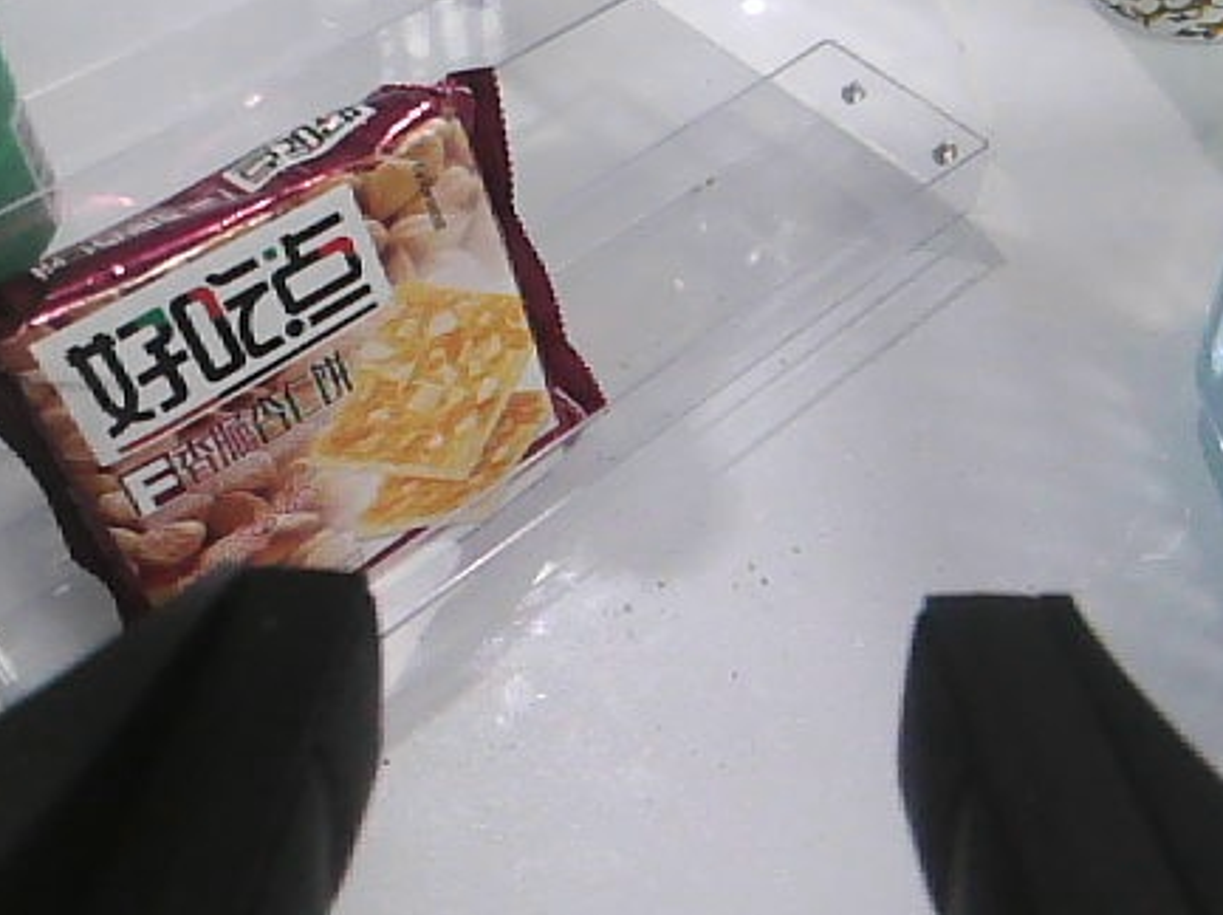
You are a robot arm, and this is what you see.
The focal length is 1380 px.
If this photo were rotated 180 degrees, would the red peanut-cracker packet at (300,362) end up right of centre? Format: JSON

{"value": "yes"}

If an object sitting exactly at the photo's centre swapped places with the red peanut-cracker packet at (300,362), which way would that object move, right or left? Format: JSON

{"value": "left"}

